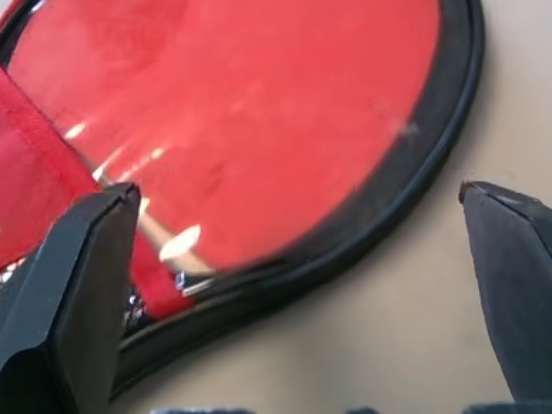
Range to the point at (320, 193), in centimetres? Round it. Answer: About 18 cm.
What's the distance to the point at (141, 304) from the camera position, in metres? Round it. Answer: 0.17 m.
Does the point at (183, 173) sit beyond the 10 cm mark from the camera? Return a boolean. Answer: true
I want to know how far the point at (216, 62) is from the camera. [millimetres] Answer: 195 mm from the camera.
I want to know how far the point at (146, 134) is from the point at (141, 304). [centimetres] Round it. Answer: Close to 6 cm.
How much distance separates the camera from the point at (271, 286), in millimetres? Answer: Estimated at 169 mm.
